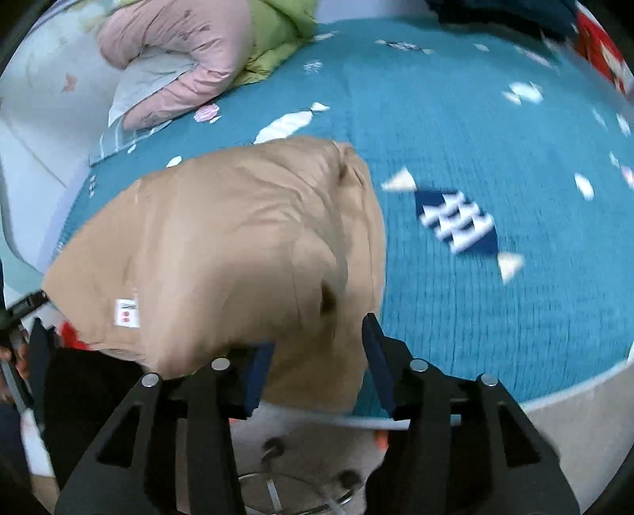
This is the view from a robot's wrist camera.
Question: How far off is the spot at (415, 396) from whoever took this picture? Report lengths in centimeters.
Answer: Roughly 6.4 centimeters from the viewpoint.

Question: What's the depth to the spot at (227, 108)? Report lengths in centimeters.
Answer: Around 43.0 centimeters.

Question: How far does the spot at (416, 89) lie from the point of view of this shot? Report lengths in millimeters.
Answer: I'd say 300 millimeters.

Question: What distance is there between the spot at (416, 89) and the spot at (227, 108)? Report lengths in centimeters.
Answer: It comes to 38.2 centimeters.

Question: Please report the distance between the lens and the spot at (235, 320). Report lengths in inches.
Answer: Maybe 5.3 inches.

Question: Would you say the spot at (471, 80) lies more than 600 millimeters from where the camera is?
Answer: No.

